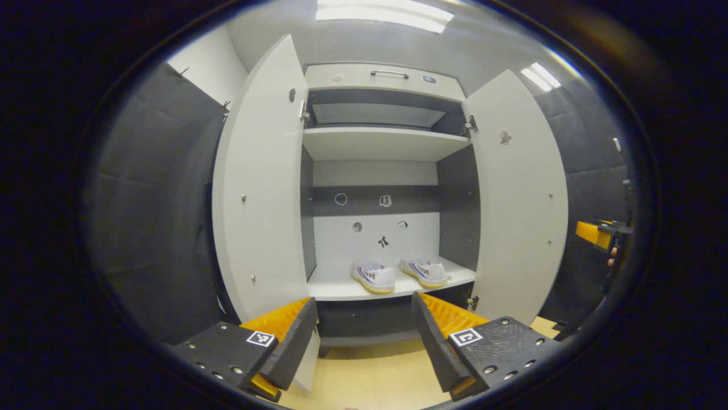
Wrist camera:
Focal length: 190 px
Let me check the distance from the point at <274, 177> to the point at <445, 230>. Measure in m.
~0.620 metres
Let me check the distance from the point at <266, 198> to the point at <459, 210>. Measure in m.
~0.565 metres
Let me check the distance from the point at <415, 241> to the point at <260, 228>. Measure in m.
~0.621 metres
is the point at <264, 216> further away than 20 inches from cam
No
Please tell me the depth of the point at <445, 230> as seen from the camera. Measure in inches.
~25.6 inches
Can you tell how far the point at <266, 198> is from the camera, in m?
~0.233 metres
